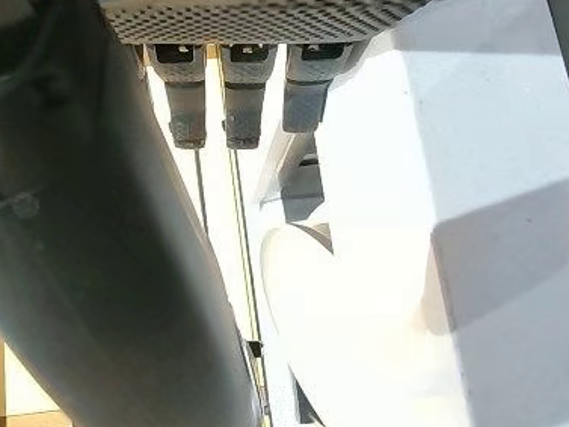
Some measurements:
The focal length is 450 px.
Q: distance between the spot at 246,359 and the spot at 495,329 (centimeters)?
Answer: approx 6.4 cm
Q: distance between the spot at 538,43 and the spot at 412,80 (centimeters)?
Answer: approx 3.1 cm
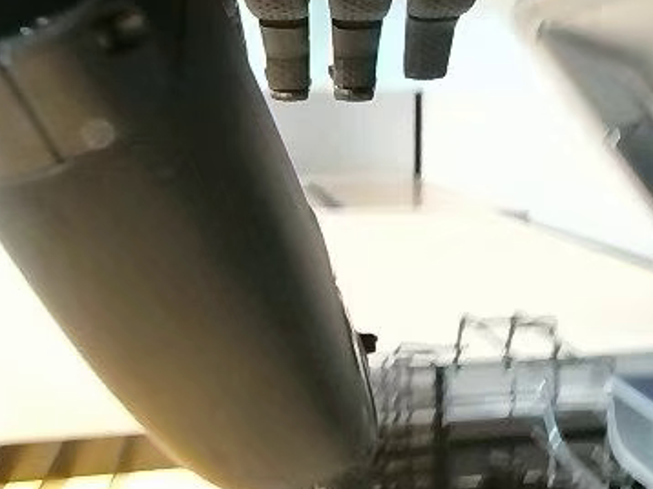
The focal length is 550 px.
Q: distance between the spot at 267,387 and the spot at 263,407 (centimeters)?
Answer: approx 0.3 cm
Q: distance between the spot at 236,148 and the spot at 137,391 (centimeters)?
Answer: approx 3.5 cm
